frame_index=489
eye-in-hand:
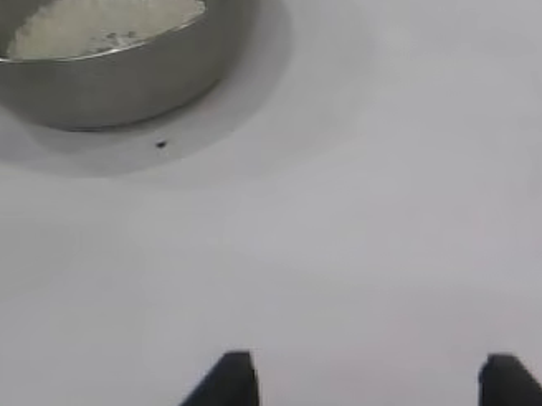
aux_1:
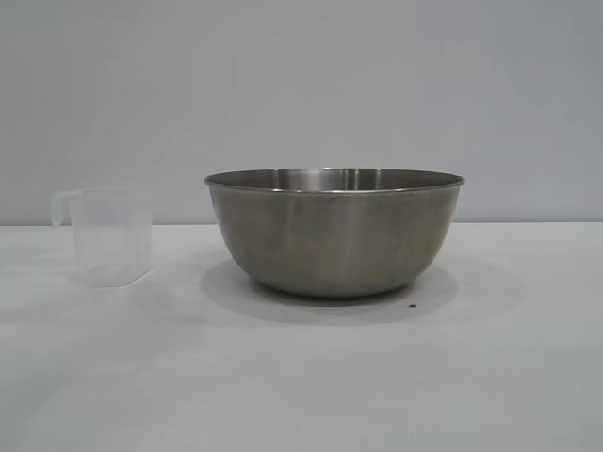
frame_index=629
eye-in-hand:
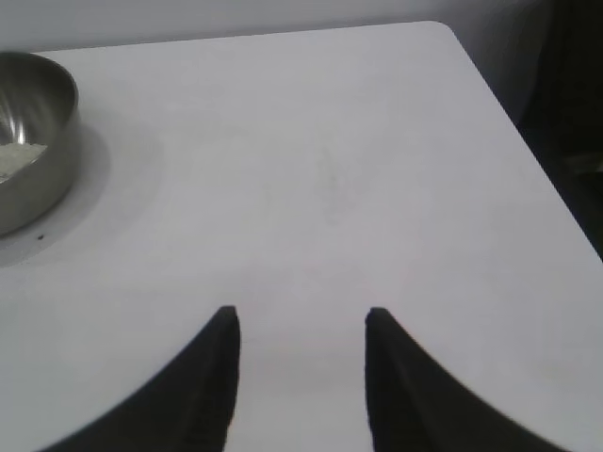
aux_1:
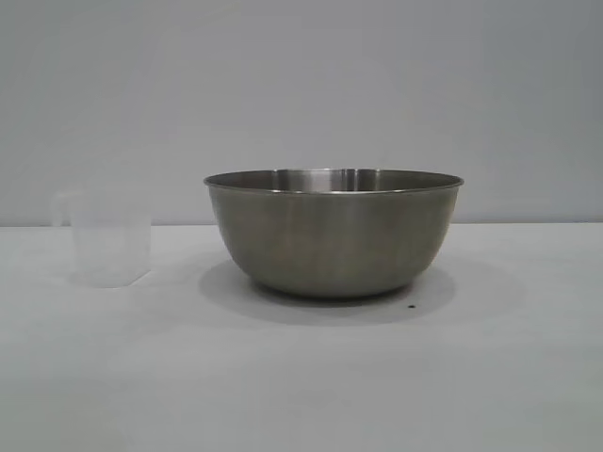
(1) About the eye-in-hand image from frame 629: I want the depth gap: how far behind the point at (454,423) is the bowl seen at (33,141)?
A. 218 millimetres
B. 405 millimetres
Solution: B
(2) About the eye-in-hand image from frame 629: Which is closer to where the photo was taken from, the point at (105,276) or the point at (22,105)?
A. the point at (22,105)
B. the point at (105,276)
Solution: B
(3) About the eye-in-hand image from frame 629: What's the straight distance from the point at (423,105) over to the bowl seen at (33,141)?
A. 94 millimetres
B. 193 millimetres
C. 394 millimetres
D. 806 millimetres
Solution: C
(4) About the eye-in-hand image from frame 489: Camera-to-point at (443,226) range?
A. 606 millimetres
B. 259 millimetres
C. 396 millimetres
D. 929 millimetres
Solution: C
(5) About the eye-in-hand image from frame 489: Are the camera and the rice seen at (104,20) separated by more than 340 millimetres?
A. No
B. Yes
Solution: B
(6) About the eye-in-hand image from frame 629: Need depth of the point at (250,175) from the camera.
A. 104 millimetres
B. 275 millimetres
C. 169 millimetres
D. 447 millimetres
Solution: D
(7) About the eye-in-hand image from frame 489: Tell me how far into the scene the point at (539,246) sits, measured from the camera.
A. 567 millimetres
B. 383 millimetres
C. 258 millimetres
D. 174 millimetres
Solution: B
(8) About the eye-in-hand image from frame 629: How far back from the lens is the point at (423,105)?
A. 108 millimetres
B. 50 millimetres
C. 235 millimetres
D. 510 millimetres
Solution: D
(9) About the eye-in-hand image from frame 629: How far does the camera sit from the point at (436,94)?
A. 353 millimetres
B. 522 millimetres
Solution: B
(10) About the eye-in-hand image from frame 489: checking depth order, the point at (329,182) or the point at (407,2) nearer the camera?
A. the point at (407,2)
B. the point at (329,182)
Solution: B
